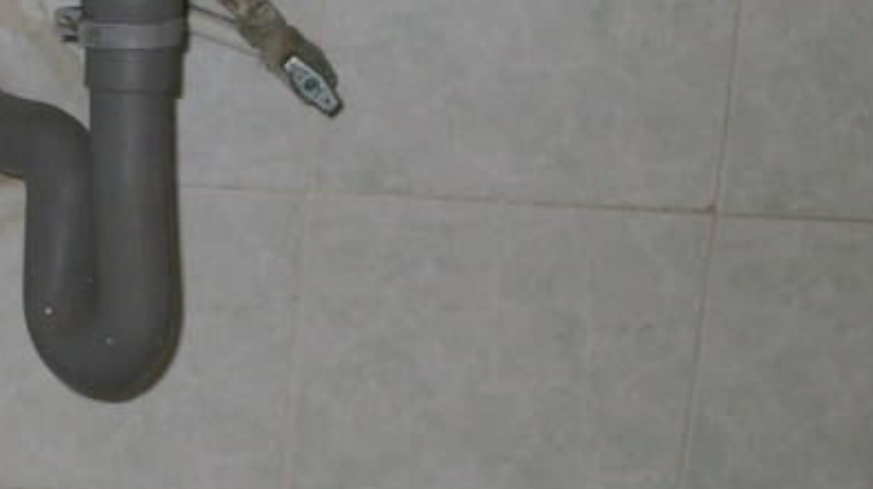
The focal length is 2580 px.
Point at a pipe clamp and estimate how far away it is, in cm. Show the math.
Position in the image: (117, 31)
Opposite edges: (56, 27), (184, 38)
Apparent size = sqrt((184 - 56)^2 + (38 - 27)^2) = 128 px
True size: about 5.5 cm
Depth = focal length * true size / apparent size = 2580 * 5.5 / 128 = 110.9 cm
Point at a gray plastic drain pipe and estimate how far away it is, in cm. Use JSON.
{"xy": [80, 186], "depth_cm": 115.4}
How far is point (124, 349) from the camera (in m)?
1.142
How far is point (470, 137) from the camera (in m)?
1.299
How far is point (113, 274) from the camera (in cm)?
113.6
